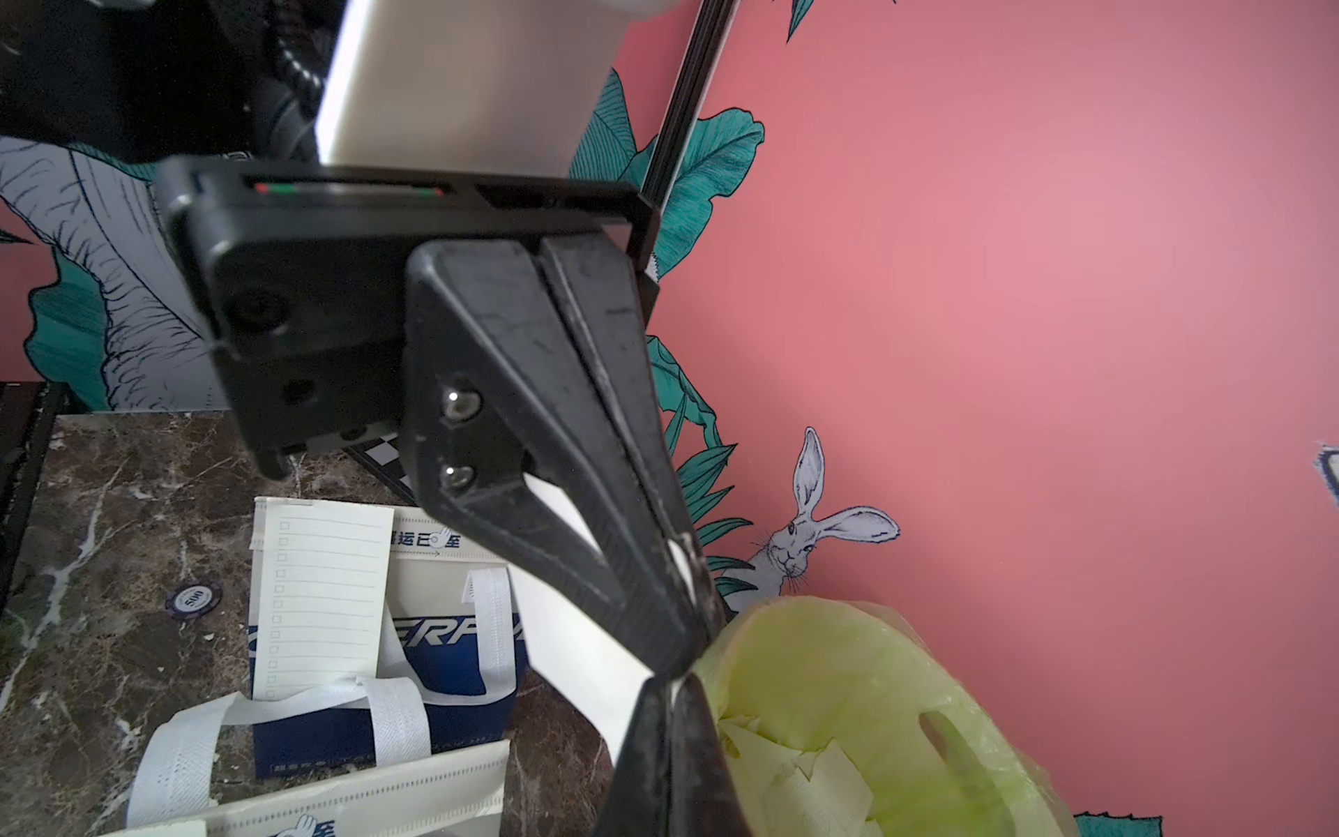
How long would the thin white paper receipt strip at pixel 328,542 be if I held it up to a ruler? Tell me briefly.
Maybe 4.7 in.
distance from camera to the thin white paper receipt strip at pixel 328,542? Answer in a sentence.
I'd estimate 11.9 in.
